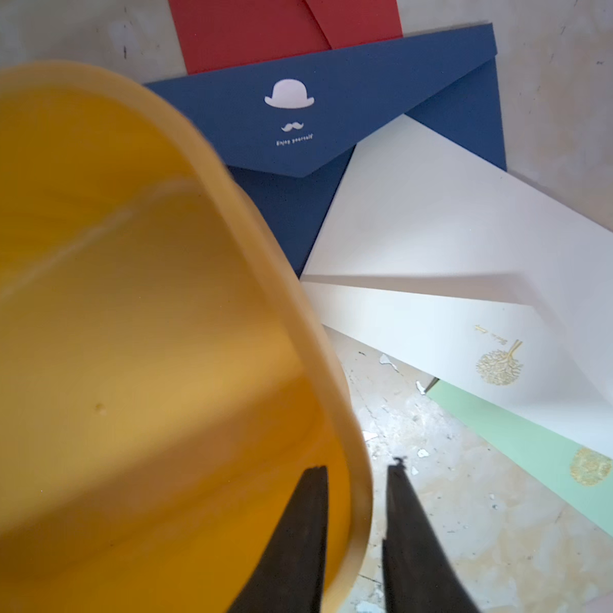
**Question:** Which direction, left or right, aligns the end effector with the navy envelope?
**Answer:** left

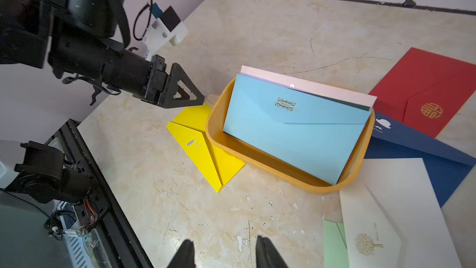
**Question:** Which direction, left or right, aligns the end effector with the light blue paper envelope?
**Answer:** right

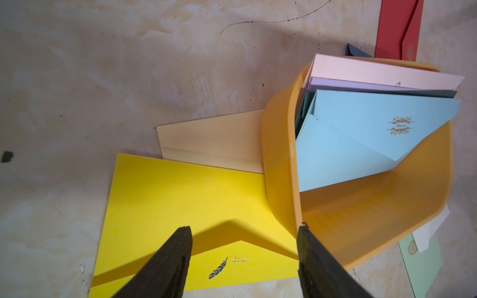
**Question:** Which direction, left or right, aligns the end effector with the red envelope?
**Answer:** right

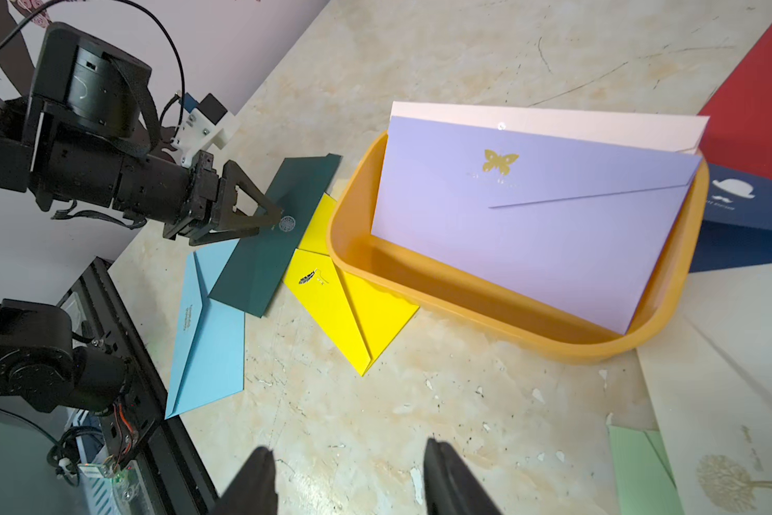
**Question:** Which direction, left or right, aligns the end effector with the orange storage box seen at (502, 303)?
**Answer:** right

